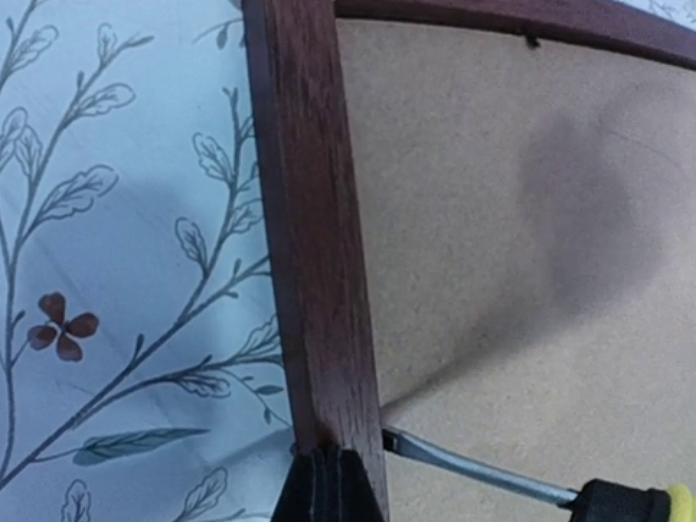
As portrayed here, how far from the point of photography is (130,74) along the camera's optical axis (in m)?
0.088

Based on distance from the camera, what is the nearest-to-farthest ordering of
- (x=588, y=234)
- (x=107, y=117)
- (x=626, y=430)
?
(x=107, y=117)
(x=588, y=234)
(x=626, y=430)

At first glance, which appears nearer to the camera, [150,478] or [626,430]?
[150,478]

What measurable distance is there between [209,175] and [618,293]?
13.4cm

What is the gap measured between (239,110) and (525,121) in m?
0.076

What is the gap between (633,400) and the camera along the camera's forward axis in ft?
0.528

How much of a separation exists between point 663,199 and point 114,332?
18.6cm

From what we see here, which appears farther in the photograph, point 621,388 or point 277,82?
point 621,388

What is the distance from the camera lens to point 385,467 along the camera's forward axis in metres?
0.112

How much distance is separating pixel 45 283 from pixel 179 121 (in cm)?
4.3

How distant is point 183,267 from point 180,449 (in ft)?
0.132

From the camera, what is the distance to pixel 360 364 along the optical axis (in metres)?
0.100

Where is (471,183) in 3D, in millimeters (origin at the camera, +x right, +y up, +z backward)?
(31, 19, -117)

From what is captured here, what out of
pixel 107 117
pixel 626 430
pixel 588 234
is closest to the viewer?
pixel 107 117

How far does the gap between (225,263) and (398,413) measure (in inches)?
2.07

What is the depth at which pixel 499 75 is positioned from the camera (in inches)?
4.71

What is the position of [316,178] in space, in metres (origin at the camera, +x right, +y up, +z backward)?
(-0.006, 0.016, -0.092)

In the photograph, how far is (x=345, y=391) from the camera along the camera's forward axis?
99 mm

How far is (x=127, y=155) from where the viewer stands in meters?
0.089

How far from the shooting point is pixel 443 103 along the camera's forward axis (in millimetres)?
112

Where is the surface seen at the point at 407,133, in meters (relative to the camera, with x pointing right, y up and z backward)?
(0.013, 0.029, -0.108)

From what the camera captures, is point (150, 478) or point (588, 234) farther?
point (588, 234)

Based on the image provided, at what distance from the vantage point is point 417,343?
0.369 ft
